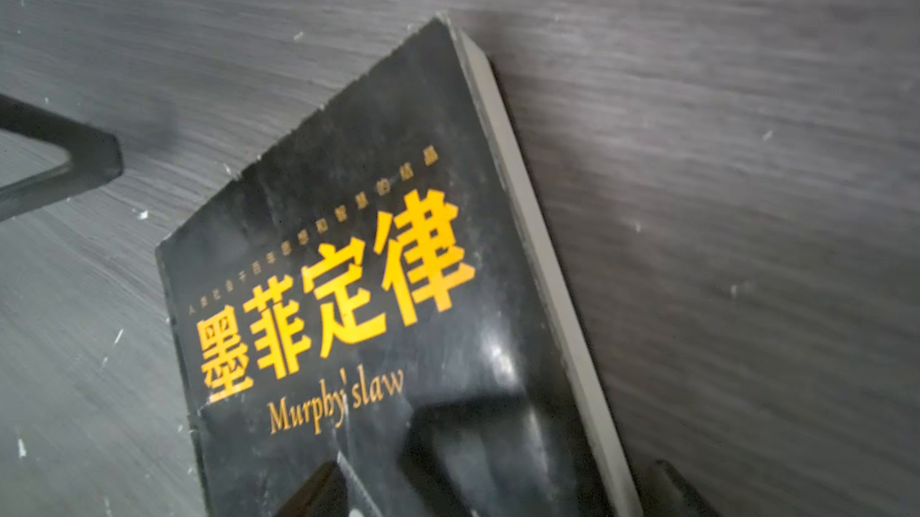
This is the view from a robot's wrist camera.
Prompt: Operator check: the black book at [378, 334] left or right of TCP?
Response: left

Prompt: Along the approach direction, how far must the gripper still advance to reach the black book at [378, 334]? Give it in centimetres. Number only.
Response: 2.7

